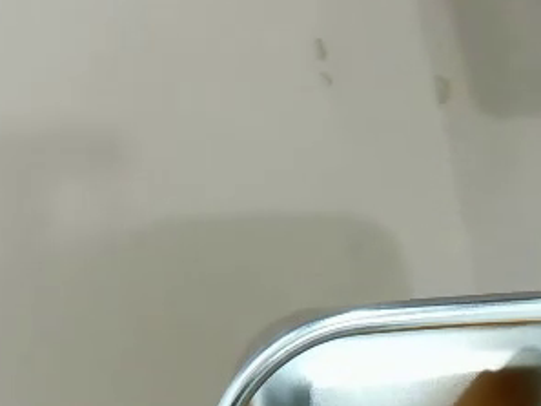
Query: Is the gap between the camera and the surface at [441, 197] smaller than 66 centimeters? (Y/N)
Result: Y
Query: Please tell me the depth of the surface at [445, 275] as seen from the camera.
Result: 29.4 centimeters
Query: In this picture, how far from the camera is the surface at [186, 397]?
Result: 28.1 centimeters
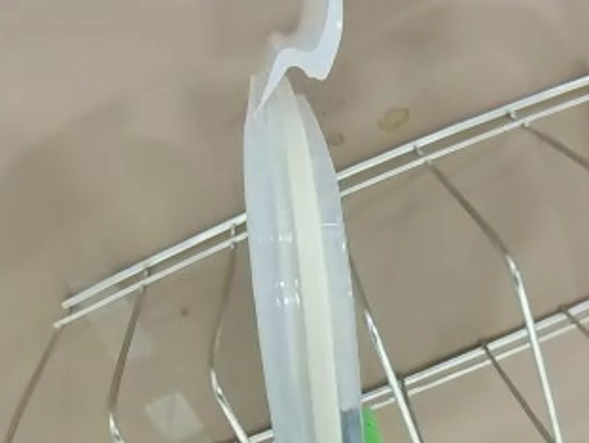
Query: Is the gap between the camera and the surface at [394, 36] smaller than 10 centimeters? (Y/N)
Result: N
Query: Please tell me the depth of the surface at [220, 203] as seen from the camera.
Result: 25.1 centimeters
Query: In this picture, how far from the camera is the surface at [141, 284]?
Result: 26.0 centimeters
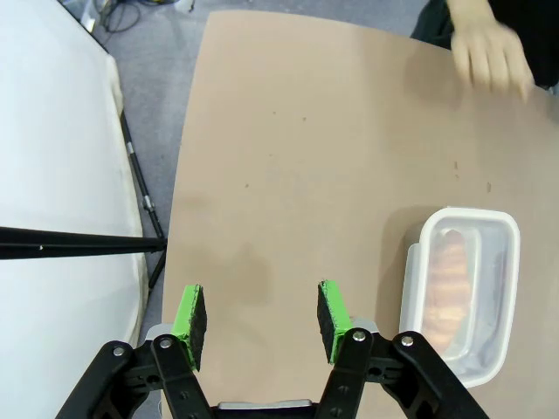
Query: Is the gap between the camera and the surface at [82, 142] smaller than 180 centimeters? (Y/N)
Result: Y
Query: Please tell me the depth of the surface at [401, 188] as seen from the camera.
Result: 33.0 centimeters
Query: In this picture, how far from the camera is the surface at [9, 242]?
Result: 35.3 centimeters
